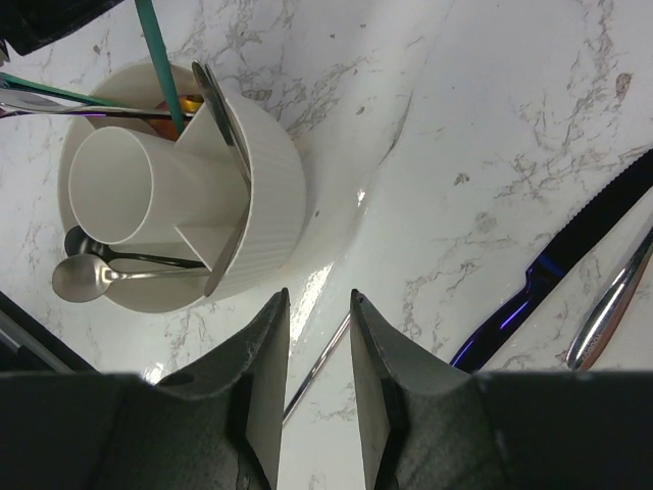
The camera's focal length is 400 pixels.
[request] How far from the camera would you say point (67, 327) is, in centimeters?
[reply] 40.0cm
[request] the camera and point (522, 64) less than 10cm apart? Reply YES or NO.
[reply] NO
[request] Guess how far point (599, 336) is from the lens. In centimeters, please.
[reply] 23.5cm
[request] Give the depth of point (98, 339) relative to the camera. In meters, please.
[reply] 0.386m
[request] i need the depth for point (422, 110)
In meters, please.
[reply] 0.267m
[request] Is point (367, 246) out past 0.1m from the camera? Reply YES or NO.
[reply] YES
